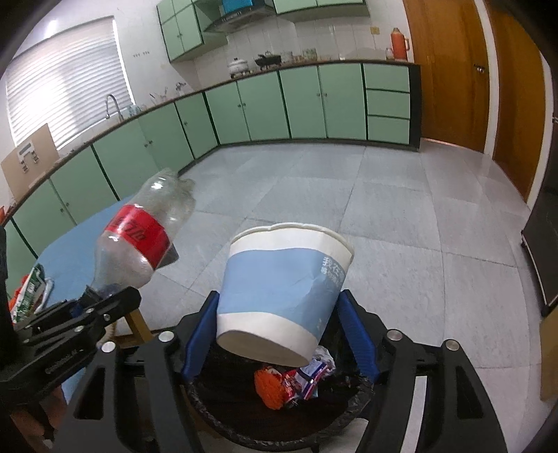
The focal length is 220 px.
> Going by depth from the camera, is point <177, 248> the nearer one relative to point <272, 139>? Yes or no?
yes
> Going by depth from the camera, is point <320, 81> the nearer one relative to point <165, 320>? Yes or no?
no
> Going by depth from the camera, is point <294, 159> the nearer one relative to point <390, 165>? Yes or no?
no
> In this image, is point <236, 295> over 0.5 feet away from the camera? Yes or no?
no
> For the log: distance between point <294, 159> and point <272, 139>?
2.0 feet
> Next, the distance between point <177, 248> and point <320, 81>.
5.6 feet
